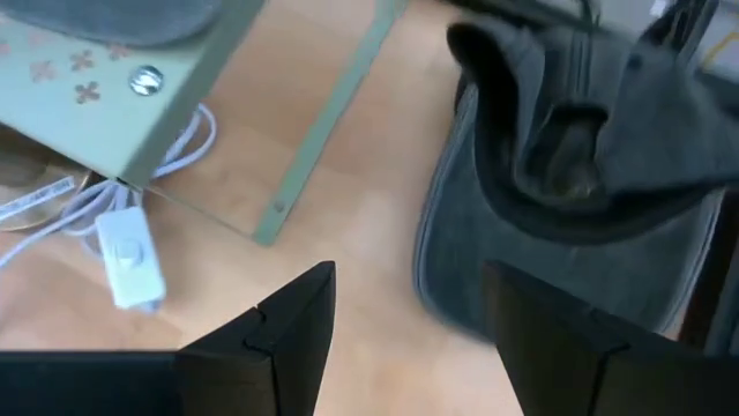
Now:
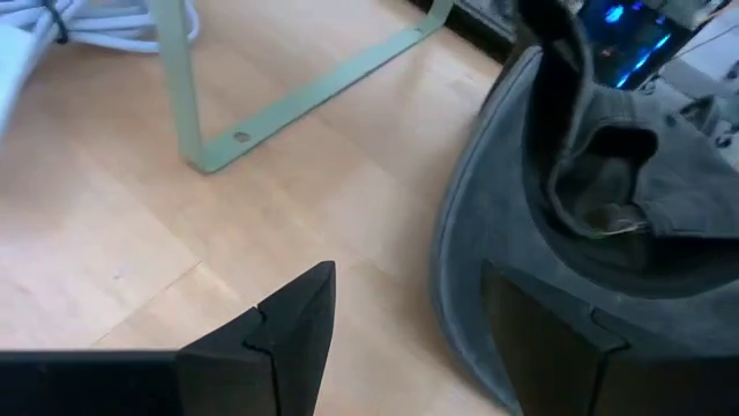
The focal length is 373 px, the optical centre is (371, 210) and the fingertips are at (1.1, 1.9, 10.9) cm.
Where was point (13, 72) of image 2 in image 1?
[147, 241]
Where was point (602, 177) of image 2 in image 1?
[565, 143]
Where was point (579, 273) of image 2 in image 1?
[541, 239]
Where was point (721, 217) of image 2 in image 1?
[668, 165]
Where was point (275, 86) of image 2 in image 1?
[286, 148]
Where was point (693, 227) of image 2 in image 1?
[641, 179]
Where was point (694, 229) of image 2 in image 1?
[642, 181]
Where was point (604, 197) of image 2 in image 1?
[570, 158]
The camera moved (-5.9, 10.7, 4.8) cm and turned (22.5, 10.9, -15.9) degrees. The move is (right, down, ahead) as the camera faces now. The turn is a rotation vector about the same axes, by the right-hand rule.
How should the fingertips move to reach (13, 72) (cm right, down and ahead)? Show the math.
In image 1: (147, 241)
Lens distortion: small
With the camera's turn undone = (147, 241) rotated by (-22.5, -10.9, 15.9) degrees = (-14, 323)
Disparity in y = 323 - 72 = 251 px
Pixels from centre = 323 - 210 = 113 px
Depth = (focal length · move down - pixels from centre · move ahead) / disparity = (373 · 10.7 - 113 · 4.8) / 251 = (3991.1 - 542.4) / 251 = 3448.7 / 251 = 13.7 cm
Right of the camera ≈ -13.3 cm
Down from the camera ≈ -5.1 cm
From the fingertips = (right, down, depth) - fingertips = (-13.3, -5.1, 13.7) - (1.1, 1.9, 10.9) = (-14.4, -7.0, 2.8) cm
Between the fingers? no
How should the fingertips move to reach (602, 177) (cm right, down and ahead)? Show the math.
In image 1: (565, 143)
Lens distortion: small
With the camera's turn undone = (565, 143) rotated by (-22.5, -10.9, 15.9) degrees = (477, 334)
Disparity in y = 334 - 177 = 157 px
Pixels from centre = 334 - 210 = 124 px
Depth = (focal length · move down - pixels from centre · move ahead) / disparity = (373 · 10.7 - 124 · 4.8) / 157 = (3991.1 - 595.2) / 157 = 3395.9 / 157 = 21.6 cm
Right of the camera ≈ 13.5 cm
Down from the camera ≈ -2.0 cm
From the fingertips = (right, down, depth) - fingertips = (13.5, -2.0, 21.6) - (1.1, 1.9, 10.9) = (12.4, -3.9, 10.7) cm
Between the fingers? no
